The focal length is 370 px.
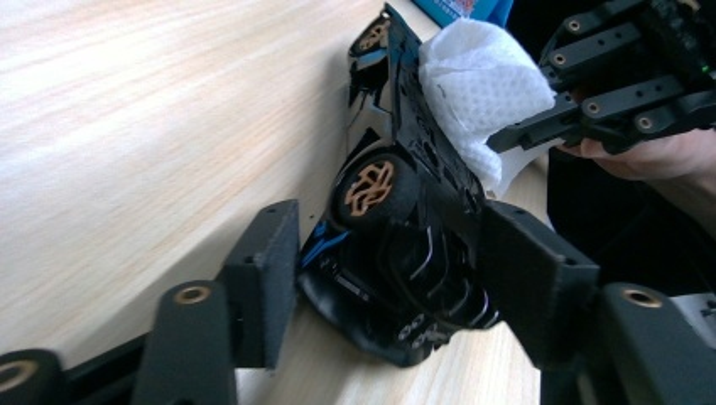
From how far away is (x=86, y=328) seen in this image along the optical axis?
3.11 inches

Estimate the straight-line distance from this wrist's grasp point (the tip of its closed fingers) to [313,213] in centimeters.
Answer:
3.1

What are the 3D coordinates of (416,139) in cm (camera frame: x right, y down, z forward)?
(1.7, -1.9, 10.9)

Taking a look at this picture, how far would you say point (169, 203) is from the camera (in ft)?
0.334

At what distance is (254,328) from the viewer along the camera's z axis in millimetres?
68

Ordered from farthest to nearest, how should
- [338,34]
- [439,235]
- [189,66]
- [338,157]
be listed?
[338,34] → [338,157] → [189,66] → [439,235]

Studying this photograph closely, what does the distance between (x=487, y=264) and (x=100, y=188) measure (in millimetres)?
99

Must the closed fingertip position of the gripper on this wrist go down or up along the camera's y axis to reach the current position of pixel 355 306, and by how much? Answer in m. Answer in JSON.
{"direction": "down", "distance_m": 0.018}

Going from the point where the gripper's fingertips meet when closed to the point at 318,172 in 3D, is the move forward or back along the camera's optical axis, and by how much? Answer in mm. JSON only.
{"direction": "forward", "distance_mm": 27}

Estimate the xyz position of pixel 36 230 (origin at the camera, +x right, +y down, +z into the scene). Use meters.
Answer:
(-0.072, 0.006, 0.082)

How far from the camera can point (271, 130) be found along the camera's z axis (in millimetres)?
137

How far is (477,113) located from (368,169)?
0.204 feet

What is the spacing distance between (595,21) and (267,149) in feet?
0.569

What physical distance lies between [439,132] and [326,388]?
0.303 ft

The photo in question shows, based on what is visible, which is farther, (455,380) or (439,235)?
(455,380)

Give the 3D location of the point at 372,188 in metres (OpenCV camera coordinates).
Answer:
(0.004, -0.004, 0.092)

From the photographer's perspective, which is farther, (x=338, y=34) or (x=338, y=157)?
(x=338, y=34)

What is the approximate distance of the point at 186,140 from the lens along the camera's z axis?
11.4cm

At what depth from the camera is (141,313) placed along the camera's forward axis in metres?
0.086

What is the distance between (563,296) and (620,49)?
164 mm

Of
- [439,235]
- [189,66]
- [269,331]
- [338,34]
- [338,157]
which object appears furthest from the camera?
[338,34]

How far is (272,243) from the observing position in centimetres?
7.4

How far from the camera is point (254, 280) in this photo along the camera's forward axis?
67mm

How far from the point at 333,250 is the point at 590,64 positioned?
0.165 m

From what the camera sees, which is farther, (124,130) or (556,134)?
(556,134)

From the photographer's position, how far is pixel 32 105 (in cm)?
9.3

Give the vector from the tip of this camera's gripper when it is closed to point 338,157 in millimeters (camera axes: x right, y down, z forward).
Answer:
(-18, -26, 38)
